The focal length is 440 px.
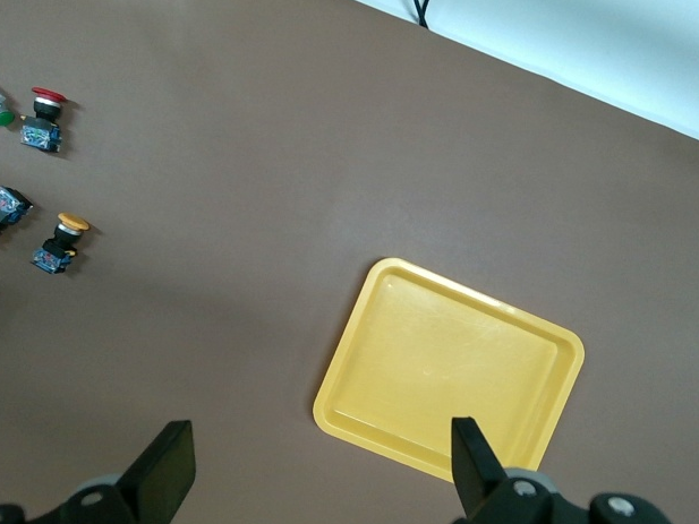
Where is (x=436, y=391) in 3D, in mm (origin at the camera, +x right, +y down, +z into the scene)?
(127, 188, 636)

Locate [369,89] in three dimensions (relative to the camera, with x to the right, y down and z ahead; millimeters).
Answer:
(29, -245, 626)

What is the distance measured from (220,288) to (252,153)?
196 mm

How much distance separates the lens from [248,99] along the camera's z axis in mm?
619

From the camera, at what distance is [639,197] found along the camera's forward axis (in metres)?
0.64

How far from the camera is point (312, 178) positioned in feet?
2.05

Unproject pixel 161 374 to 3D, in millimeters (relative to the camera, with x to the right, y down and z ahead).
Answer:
(-267, 160, 620)

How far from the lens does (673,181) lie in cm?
64.4

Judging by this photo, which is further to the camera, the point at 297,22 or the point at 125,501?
the point at 297,22

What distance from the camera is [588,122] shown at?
2.093 ft

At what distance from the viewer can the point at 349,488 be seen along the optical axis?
63.3 centimetres

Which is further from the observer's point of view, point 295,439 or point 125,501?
point 295,439

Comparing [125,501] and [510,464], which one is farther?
[510,464]

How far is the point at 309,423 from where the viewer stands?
63.0cm

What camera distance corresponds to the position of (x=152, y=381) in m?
0.62

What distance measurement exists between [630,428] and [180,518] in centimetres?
67.7

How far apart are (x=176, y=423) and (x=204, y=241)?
0.51m

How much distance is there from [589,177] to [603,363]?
27.8 cm

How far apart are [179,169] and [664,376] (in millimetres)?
774

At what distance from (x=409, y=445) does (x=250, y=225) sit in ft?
1.28

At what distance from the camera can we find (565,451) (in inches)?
25.35
